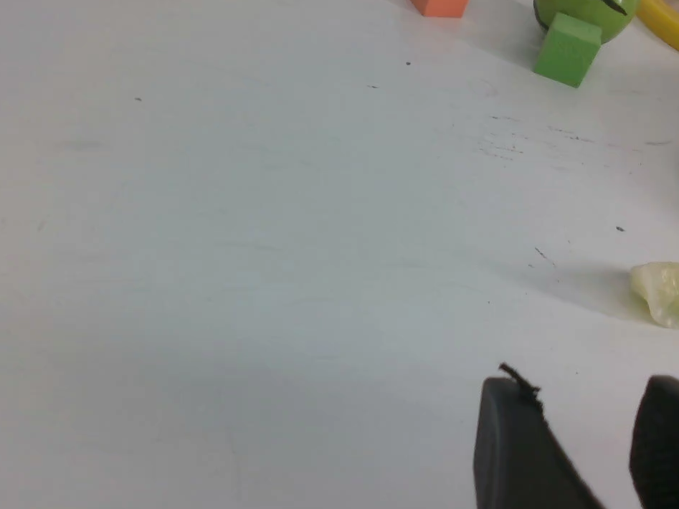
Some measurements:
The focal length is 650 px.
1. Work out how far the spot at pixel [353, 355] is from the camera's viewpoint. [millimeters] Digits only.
256
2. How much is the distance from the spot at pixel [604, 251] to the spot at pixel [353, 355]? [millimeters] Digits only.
165
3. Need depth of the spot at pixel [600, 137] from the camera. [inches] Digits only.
17.2
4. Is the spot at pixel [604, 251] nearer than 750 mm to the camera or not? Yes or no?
Yes.
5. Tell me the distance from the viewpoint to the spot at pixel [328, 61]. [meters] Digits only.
0.427
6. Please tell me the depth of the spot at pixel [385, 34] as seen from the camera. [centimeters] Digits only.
47.5
